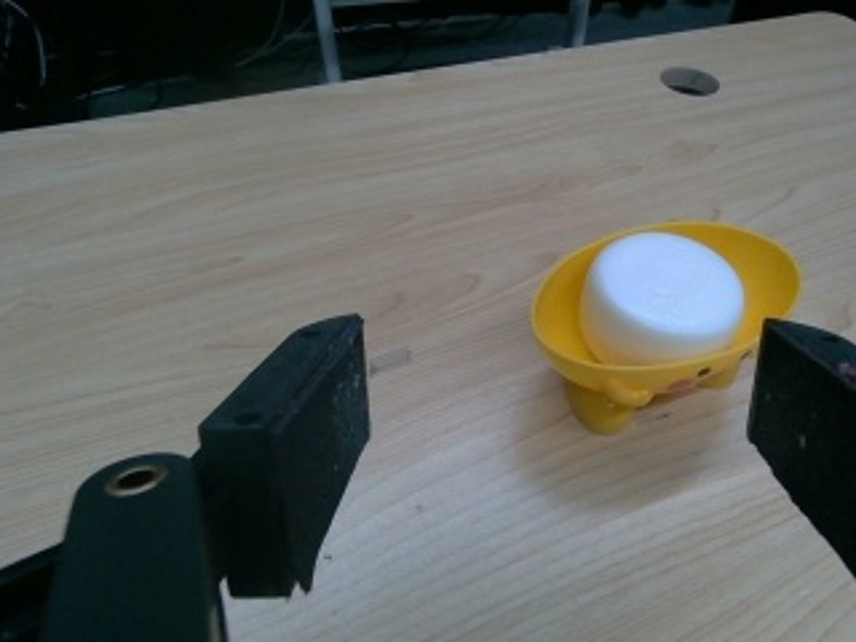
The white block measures six centimetres across.
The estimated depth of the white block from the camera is twenty-three centimetres.
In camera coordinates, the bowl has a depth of twenty-six centimetres.
